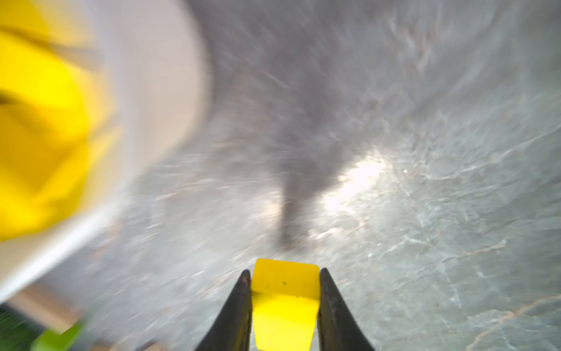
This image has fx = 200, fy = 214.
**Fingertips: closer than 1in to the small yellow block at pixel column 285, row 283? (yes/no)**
Yes

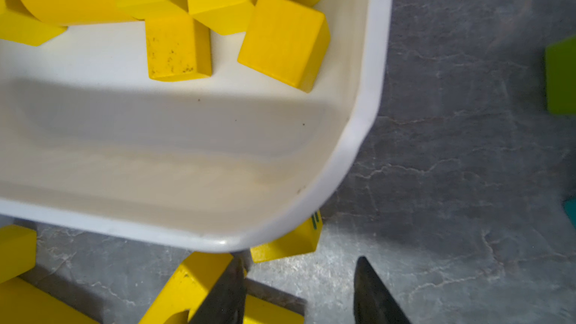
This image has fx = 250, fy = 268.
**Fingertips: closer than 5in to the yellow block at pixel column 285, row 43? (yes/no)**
Yes

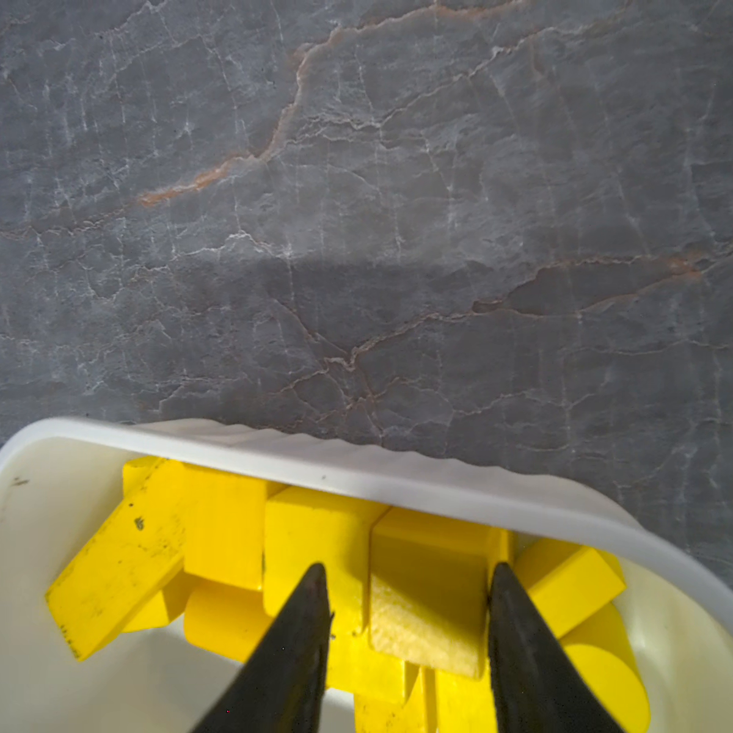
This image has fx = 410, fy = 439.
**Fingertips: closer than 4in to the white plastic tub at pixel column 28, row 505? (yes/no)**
No

